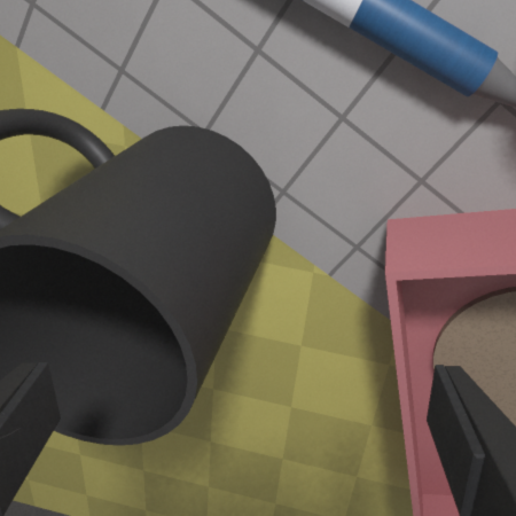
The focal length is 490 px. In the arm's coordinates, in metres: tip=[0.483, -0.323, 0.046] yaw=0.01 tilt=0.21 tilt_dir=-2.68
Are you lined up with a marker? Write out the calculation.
Marker: pixel (404, 30)
Spot straight below the gripper: (318, 188)
Error right in the picture: about 0.030 m
Error up in the picture: about 0.070 m
Picture right, in the arm's axes = (cos(yaw), sin(yaw)) = (cos(0.01), sin(0.01)) = (1.000, 0.010)
Picture up, in the arm's axes = (-sin(yaw), cos(yaw)) = (-0.010, 1.000)
Move = error right * picture right + error up * picture up = 0.030 * (1.000, 0.010) + 0.070 * (-0.010, 1.000) = (0.029, 0.070) m
Target = tip + move = (0.483, -0.323) + (0.029, 0.070) = (0.512, -0.253) m
Length of the move = sqrt(0.029^2 + 0.070^2) = 0.076 m
Lined up (within 0.02 m)? 0.076 >= 0.02, so no
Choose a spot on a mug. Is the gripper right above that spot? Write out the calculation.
Mug: pixel (84, 315)
Spot straight below the gripper: (318, 188)
Error right in the picture: about -0.088 m
Error up in the picture: about -0.040 m
Picture right, in the arm's axes = (cos(yaw), sin(yaw)) = (cos(0.01), sin(0.01)) = (1.000, 0.010)
Picture up, in the arm's axes = (-sin(yaw), cos(yaw)) = (-0.010, 1.000)
Move = error right * picture right + error up * picture up = -0.088 * (1.000, 0.010) + (-0.040) * (-0.010, 1.000) = (-0.088, -0.041) m
Target = tip + move = (0.483, -0.323) + (-0.088, -0.041) = (0.395, -0.364) m
Length of the move = sqrt((-0.088)^2 + (-0.041)^2) = 0.097 m
Lined up (within 0.02 m)? 0.097 >= 0.02, so no
